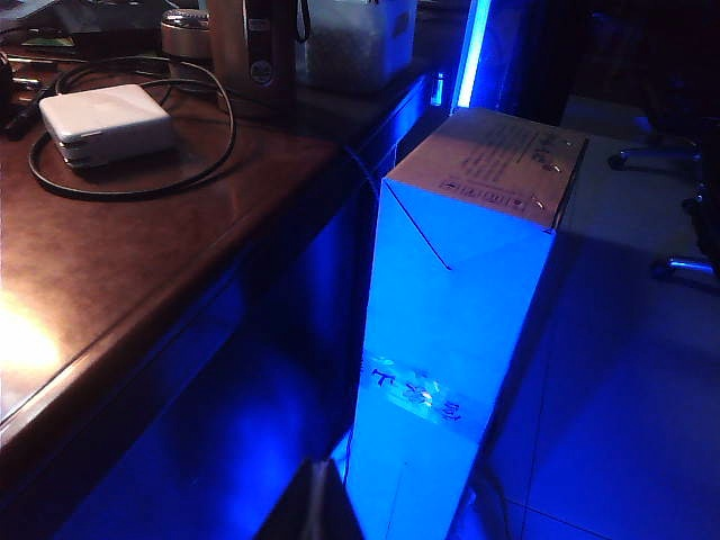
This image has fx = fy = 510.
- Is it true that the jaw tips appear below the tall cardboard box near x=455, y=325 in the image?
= yes
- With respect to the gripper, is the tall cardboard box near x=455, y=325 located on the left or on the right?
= right
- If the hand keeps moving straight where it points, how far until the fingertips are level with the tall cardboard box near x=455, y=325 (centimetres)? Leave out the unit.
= 23.1
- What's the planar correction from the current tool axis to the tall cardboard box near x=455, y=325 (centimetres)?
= right 6.8, then down 14.5
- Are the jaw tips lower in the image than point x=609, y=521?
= no
